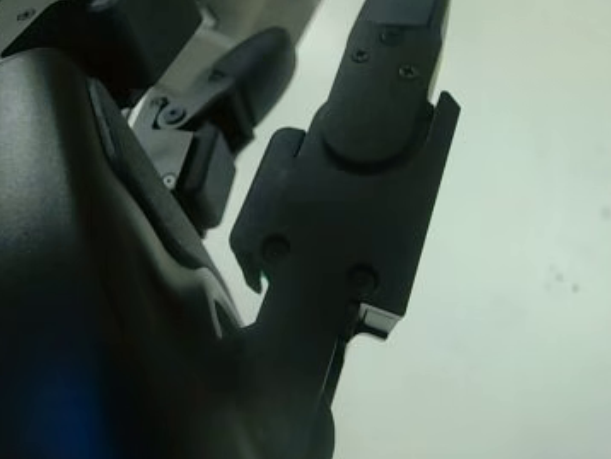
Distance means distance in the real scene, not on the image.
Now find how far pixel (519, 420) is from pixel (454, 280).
roughly 8.2 cm
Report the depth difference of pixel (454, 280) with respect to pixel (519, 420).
roughly 4.9 cm
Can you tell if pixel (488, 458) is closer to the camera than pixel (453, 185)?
yes
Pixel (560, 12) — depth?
roughly 30.2 cm
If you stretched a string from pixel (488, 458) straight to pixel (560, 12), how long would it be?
roughly 25.0 cm
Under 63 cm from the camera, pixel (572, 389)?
yes
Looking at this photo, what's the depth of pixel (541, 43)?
roughly 30.9 cm
